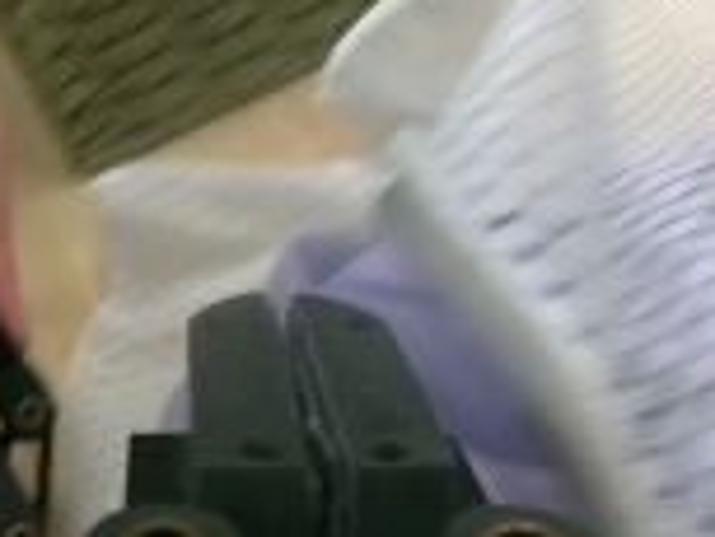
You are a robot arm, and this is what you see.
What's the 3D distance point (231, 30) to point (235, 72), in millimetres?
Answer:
14 millimetres
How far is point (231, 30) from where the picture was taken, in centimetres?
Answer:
31.5 centimetres
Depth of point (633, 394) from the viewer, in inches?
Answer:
8.1 inches
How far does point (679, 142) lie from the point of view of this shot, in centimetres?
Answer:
26.8 centimetres
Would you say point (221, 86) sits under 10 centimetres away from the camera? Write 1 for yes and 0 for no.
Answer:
0
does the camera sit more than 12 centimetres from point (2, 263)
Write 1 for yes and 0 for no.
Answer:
1
